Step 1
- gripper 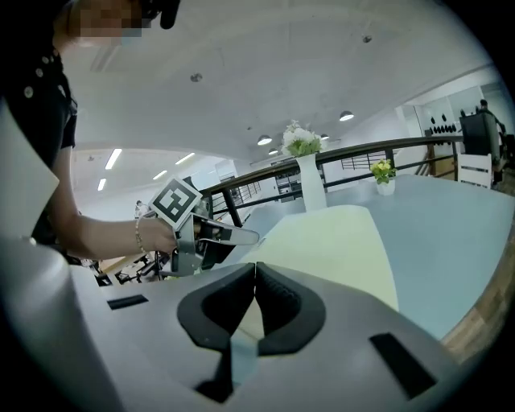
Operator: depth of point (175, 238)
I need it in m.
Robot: 0.15 m
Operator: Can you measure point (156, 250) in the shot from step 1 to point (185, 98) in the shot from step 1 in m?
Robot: 3.32 m
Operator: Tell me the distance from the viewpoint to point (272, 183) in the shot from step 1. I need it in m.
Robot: 5.97 m
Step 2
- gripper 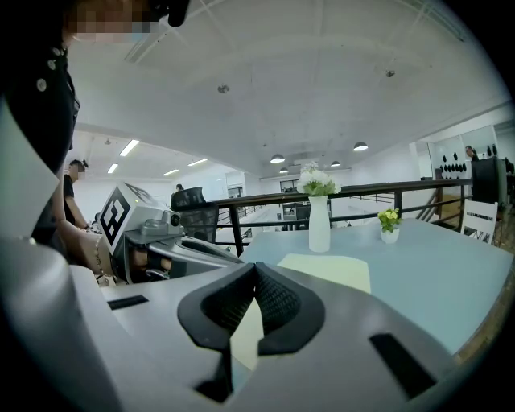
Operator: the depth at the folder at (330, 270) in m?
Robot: 0.28 m
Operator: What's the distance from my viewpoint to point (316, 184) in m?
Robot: 0.42 m
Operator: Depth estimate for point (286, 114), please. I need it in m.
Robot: 3.01 m
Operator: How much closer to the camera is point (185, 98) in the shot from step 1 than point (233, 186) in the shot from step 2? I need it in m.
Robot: 3.80 m
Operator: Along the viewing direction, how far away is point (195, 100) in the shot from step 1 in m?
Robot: 2.14 m
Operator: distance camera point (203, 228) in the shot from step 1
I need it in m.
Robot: 0.18 m
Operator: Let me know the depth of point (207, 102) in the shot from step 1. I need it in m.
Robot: 2.36 m
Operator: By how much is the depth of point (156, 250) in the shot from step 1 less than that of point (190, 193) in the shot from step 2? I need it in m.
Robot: 0.80 m
